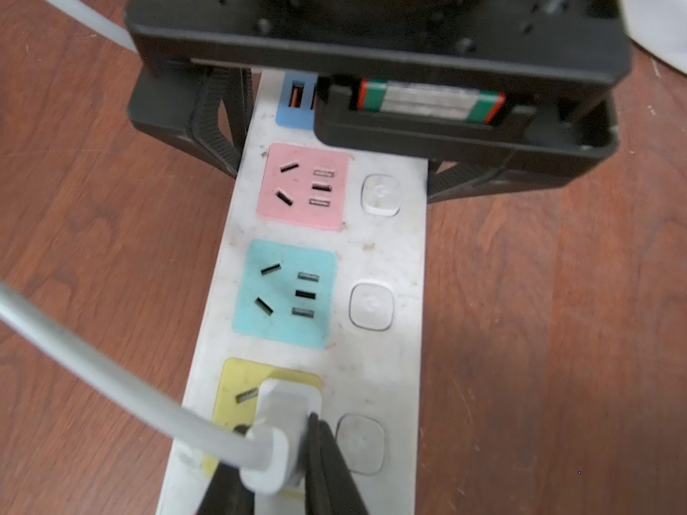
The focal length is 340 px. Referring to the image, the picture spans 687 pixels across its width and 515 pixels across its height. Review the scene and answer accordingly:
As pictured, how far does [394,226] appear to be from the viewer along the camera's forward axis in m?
0.13

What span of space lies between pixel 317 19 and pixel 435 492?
15.0 centimetres

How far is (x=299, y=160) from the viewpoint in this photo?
13.3 cm

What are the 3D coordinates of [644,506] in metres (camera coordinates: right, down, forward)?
(0.111, 0.087, 0.149)

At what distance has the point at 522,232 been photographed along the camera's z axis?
179 mm

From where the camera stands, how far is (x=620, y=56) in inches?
2.91

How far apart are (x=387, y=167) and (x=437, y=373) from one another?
8.2cm

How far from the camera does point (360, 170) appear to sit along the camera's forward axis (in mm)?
135

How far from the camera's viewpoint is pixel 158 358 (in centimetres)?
13.2

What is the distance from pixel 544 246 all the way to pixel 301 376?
0.438ft

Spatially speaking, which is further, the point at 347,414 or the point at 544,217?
the point at 544,217

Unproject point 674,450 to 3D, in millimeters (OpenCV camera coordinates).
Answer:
(127, 71, 158)

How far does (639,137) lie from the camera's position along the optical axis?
0.21 meters

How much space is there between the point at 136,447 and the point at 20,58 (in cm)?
21.3

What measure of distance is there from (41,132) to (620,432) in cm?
29.7

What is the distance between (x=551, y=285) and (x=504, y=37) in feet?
0.42

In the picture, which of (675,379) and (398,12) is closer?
(398,12)

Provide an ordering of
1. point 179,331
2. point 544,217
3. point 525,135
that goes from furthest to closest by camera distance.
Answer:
point 544,217, point 179,331, point 525,135

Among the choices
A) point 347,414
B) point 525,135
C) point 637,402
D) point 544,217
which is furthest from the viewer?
point 544,217

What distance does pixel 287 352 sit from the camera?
11.1 centimetres

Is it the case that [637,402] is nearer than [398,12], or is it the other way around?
[398,12]

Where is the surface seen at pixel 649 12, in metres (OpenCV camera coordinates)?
(0.164, -0.125, 0.215)

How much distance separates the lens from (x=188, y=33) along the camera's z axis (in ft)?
0.23
